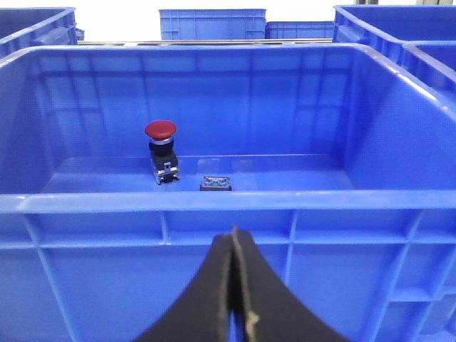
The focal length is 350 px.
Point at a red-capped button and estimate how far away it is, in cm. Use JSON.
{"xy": [160, 130], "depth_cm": 41.3}
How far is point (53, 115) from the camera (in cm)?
45.2
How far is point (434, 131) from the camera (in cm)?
27.2
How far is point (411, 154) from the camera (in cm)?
30.4
